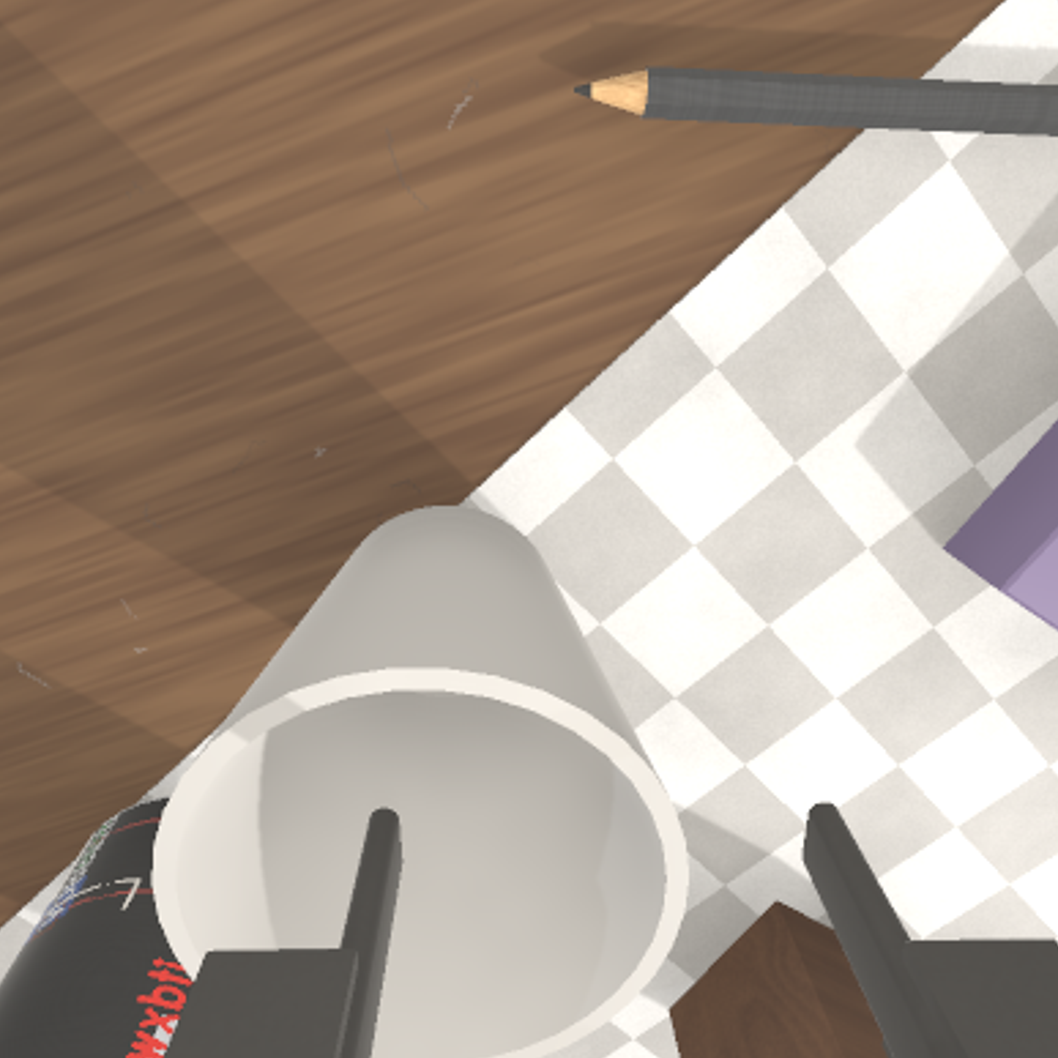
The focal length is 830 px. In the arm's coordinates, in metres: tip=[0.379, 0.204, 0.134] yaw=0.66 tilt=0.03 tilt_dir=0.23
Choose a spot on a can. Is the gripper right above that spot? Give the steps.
Can: at (56, 1048)
Where the gripper would land: (566, 650)
Gap right in the image ≈ -0.088 m
Gap up in the image ≈ -0.062 m
Image right, in the arm's axes = (cos(yaw), sin(yaw)) = (cos(0.66), sin(0.66)) = (0.790, 0.613)
Image up, in the arm's axes = (-sin(yaw), cos(yaw)) = (-0.613, 0.790)
Move = gap right × image right + gap up × image up = -0.088 × (0.790, 0.613) + (-0.062) × (-0.613, 0.790) = (-0.032, -0.103) m
Goal = tip + move = (0.379, 0.204) + (-0.032, -0.103) = (0.347, 0.101) m
Length of the move = √((-0.032)² + (-0.103)²) = 0.108 m
Lined up (within 0.02 m)? 0.108 ≥ 0.02, so no
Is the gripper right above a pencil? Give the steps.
Pencil: at (870, 102)
Where the gripper would land: (566, 650)
Gap right in the image ≈ 0.057 m
Gap up in the image ≈ 0.083 m
Image right, in the arm's axes = (cos(yaw), sin(yaw)) = (cos(0.66), sin(0.66)) = (0.790, 0.613)
Image up, in the arm's axes = (-sin(yaw), cos(yaw)) = (-0.613, 0.790)
Move = gap right × image right + gap up × image up = 0.057 × (0.790, 0.613) + 0.083 × (-0.613, 0.790) = (-0.006, 0.101) m
Goal = tip + move = (0.379, 0.204) + (-0.006, 0.101) = (0.373, 0.305) m
Length of the move = √((-0.006)² + 0.101²) = 0.101 m
Lined up (within 0.02 m)? 0.101 ≥ 0.02, so no
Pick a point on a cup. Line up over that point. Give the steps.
Cup: at (474, 791)
Where the gripper would land: (566, 650)
Gap right in the image ≈ -0.016 m
Gap up in the image ≈ -0.041 m
Image right, in the arm's axes = (cos(yaw), sin(yaw)) = (cos(0.66), sin(0.66)) = (0.790, 0.613)
Image up, in the arm's axes = (-sin(yaw), cos(yaw)) = (-0.613, 0.790)
Move = gap right × image right + gap up × image up = -0.016 × (0.790, 0.613) + (-0.041) × (-0.613, 0.790) = (0.012, -0.042) m
Goal = tip + move = (0.379, 0.204) + (0.012, -0.042) = (0.391, 0.162) m
Length of the move = √(0.012² + (-0.042)²) = 0.044 m
Lined up to begin with (within 0.02 m)? 0.044 ≥ 0.02, so no
